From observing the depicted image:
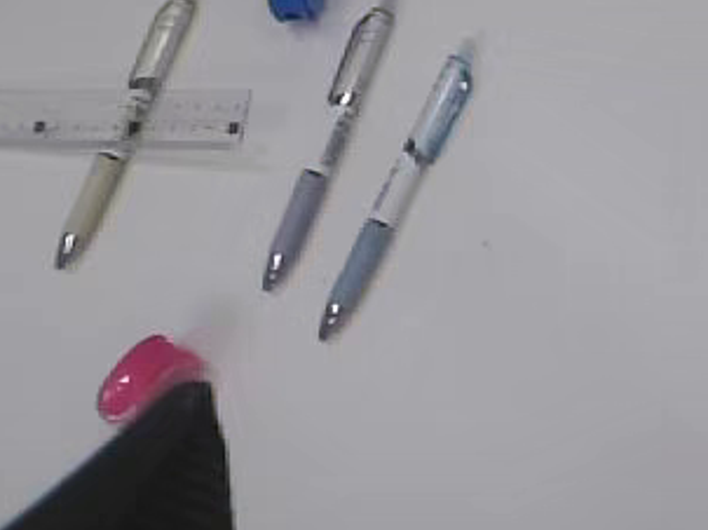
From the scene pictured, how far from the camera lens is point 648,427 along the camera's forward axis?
457 mm

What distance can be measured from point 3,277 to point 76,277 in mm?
35

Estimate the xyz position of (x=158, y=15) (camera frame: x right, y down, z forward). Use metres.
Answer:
(-0.092, -0.119, 0.560)

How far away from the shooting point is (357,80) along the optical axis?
0.522 m

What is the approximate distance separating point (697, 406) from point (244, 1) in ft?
0.932

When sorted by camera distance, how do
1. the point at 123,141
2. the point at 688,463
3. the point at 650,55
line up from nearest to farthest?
the point at 688,463 → the point at 650,55 → the point at 123,141

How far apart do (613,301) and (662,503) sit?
8.2 cm

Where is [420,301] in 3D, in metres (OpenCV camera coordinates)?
(0.029, 0.016, 0.496)

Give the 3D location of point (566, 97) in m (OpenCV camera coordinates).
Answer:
(0.094, -0.074, 0.501)

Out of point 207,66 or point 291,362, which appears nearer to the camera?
point 291,362

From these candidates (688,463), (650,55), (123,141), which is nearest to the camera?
(688,463)

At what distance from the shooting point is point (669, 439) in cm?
45.3

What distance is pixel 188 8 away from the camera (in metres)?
0.560

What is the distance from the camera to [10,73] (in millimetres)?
581

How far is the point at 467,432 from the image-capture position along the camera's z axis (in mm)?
477

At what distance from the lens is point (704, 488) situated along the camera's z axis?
44.5cm

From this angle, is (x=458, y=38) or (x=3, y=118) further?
(x=3, y=118)

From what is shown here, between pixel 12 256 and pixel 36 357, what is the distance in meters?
0.050

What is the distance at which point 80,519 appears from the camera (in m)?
0.095

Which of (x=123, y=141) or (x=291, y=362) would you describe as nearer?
(x=291, y=362)

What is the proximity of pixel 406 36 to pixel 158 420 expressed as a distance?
1.436ft

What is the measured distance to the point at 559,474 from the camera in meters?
0.463

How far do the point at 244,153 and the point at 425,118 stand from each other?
0.286 ft
